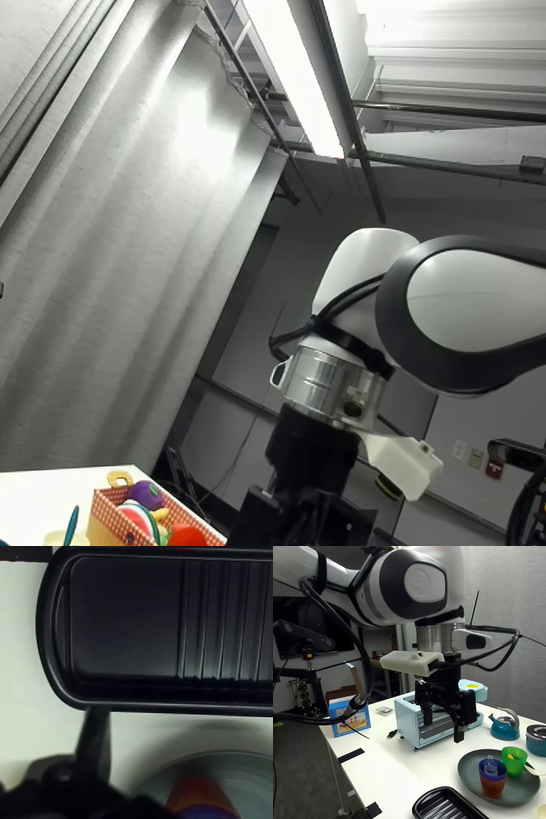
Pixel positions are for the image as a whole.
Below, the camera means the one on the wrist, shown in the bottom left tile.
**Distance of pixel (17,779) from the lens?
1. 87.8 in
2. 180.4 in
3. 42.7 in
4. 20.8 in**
4.

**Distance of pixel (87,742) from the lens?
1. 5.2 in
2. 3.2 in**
1.

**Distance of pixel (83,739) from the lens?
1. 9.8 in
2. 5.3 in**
2.

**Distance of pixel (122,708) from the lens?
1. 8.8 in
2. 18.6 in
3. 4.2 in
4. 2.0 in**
2.

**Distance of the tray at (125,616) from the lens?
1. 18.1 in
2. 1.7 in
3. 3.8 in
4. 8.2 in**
1.

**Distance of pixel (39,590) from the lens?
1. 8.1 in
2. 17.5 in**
2.

